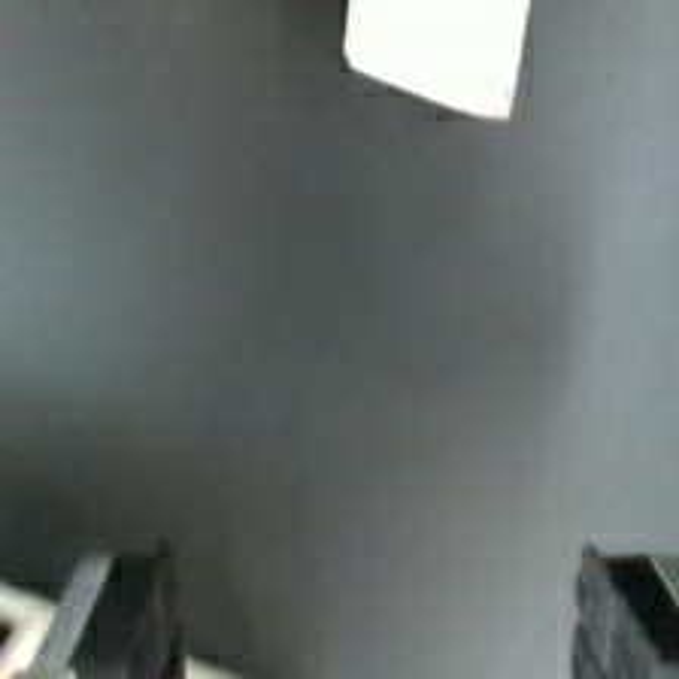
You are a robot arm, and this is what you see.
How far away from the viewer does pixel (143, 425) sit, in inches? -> Estimated at 5.2 in.
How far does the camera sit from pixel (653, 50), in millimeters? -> Estimated at 113 mm.
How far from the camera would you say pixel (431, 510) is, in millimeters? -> Depth: 133 mm.
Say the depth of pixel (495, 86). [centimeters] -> 8.7 cm, roughly.
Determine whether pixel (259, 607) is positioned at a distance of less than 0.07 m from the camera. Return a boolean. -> False
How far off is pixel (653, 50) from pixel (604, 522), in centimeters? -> Close to 6.9 cm.
